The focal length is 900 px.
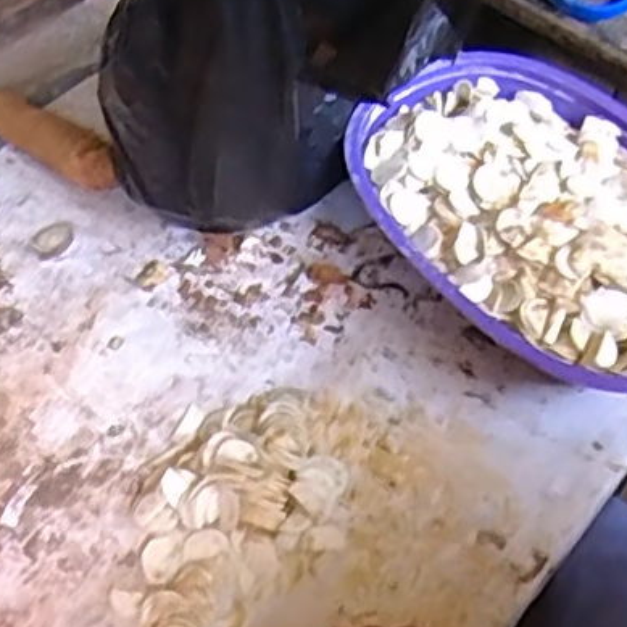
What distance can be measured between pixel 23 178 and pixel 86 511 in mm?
294

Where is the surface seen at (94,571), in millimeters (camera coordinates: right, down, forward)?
(-134, 157, 562)

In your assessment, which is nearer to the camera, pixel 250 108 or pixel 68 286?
pixel 250 108

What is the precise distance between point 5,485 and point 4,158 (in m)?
0.287

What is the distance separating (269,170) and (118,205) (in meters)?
0.177

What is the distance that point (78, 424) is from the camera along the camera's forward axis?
616 millimetres

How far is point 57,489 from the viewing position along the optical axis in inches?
23.35

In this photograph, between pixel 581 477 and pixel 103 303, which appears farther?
pixel 103 303

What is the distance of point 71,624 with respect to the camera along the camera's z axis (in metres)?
0.546

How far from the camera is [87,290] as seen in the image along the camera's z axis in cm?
67.5

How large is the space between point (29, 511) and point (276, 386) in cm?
18.0

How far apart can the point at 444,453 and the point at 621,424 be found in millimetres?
121

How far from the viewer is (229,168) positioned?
585 millimetres

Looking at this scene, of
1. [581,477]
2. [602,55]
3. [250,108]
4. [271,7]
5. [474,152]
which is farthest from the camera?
[602,55]

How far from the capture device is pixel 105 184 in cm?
69.5

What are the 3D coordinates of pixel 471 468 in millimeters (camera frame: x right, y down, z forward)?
(103, 100, 600)

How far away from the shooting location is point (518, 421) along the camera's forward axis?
24.01 inches

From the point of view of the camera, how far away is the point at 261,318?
2.168 ft

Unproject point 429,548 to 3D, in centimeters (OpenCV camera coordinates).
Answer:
(7.1, 14.4, 57.0)

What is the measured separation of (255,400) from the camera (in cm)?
62.3

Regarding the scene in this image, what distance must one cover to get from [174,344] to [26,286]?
0.427 feet

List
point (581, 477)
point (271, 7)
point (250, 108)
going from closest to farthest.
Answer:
1. point (271, 7)
2. point (250, 108)
3. point (581, 477)

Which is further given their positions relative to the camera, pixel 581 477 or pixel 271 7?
pixel 581 477
